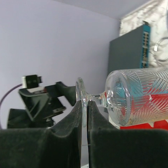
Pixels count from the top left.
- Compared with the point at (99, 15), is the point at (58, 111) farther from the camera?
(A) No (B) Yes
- (A)
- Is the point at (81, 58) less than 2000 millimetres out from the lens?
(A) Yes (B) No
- (A)
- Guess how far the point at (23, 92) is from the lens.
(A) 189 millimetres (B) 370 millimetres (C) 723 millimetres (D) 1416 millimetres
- (B)
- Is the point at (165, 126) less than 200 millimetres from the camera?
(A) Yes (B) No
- (B)
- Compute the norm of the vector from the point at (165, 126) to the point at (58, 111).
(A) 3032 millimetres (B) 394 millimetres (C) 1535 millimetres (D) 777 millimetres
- (B)
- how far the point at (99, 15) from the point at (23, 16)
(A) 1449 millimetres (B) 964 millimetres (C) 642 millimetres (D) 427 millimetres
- (D)
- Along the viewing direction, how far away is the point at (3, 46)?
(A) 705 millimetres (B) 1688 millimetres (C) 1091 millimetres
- (A)
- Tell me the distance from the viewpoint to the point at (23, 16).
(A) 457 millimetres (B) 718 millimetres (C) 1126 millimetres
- (B)
